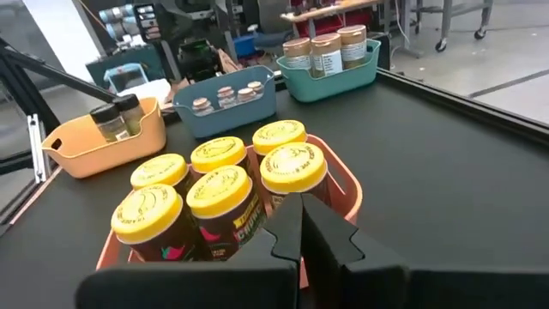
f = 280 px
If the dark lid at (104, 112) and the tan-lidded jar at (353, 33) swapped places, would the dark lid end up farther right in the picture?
yes

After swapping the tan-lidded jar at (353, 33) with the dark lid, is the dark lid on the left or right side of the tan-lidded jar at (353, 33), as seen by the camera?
right

